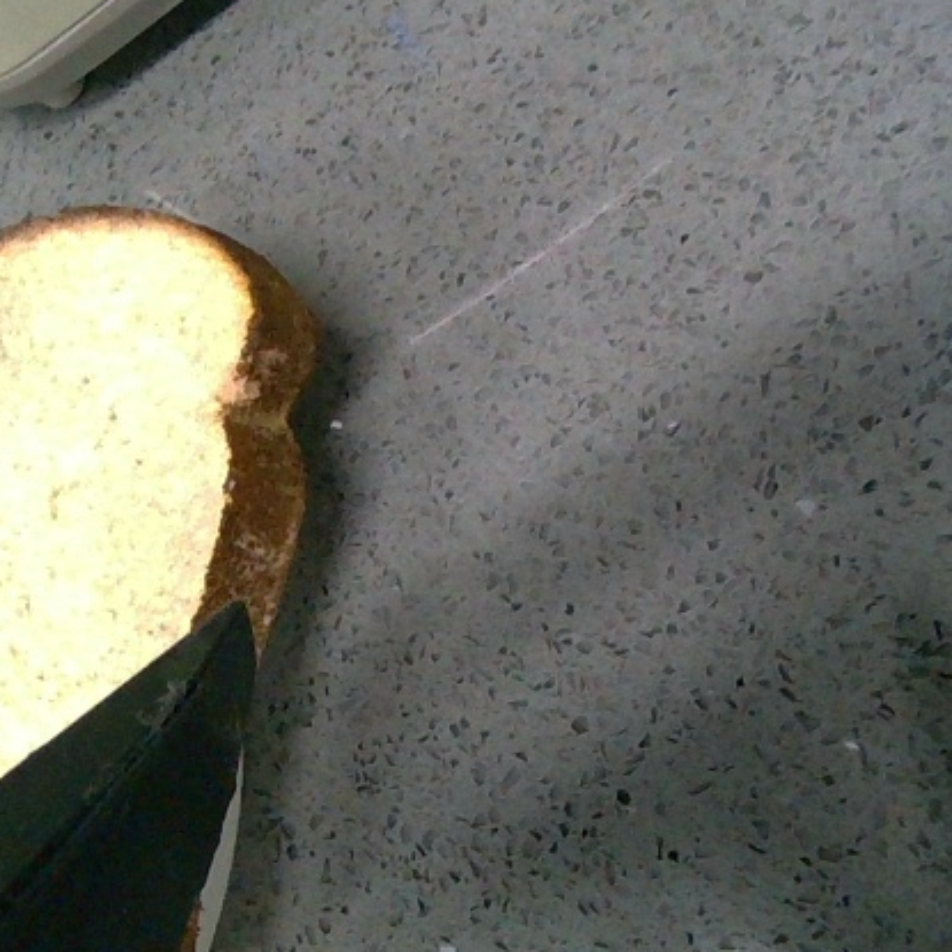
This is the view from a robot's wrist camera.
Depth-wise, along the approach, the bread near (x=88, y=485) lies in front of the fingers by 5.9cm.
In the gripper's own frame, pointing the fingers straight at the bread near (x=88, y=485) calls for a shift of 8.8cm left and 2.2cm down.
